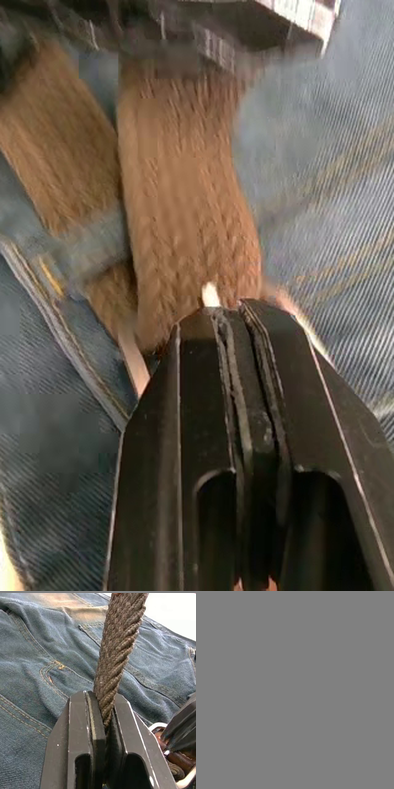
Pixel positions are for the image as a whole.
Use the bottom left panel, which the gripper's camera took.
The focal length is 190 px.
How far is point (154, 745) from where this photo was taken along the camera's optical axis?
0.204ft

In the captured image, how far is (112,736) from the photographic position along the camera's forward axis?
6.6 cm

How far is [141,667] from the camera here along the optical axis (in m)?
0.266

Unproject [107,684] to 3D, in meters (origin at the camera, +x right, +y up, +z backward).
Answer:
(0.003, 0.002, -0.072)

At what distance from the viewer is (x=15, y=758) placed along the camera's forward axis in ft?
0.431

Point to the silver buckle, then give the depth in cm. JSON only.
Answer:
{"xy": [191, 765], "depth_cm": 12.8}

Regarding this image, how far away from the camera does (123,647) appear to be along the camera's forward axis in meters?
0.070

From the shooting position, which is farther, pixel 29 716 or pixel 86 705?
pixel 29 716

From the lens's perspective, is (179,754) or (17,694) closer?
(179,754)

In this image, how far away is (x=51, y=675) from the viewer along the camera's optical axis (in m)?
0.206

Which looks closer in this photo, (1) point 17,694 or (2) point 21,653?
(1) point 17,694

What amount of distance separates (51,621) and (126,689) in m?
0.168

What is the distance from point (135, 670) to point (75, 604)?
23.7 centimetres

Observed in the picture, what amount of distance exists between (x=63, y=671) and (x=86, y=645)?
0.219ft

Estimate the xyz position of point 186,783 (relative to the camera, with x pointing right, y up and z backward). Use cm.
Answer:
(5.4, -5.7, -11.9)

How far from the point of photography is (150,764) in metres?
0.056

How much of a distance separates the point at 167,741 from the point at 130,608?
93 millimetres

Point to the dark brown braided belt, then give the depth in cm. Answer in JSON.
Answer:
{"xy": [119, 648], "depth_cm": 7.1}

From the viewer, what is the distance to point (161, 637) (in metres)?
0.351
